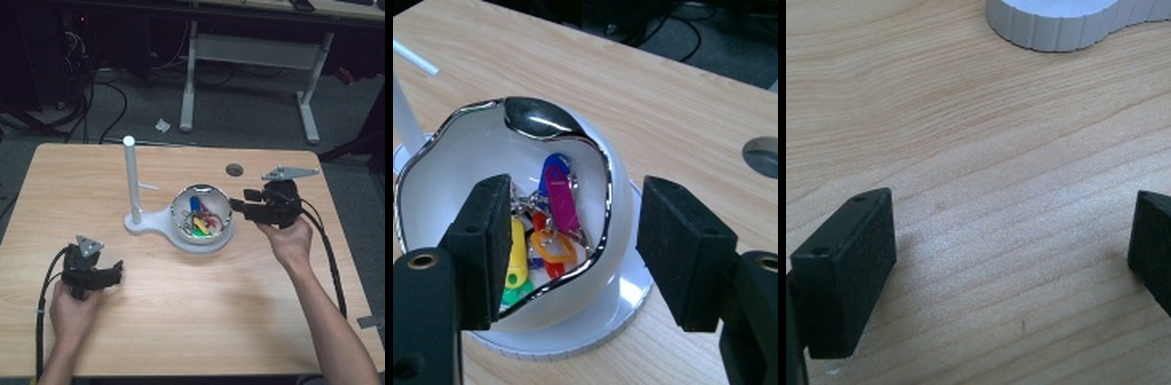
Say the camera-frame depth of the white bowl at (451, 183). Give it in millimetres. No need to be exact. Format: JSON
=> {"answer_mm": 234}
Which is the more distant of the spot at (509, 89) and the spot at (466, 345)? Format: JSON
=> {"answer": "spot at (509, 89)"}
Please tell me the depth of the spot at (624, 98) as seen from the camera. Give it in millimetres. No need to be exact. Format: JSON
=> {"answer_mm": 366}
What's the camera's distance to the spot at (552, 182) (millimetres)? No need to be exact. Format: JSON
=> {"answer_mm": 228}
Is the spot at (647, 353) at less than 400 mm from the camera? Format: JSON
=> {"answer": true}
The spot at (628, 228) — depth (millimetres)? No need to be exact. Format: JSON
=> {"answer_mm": 180}
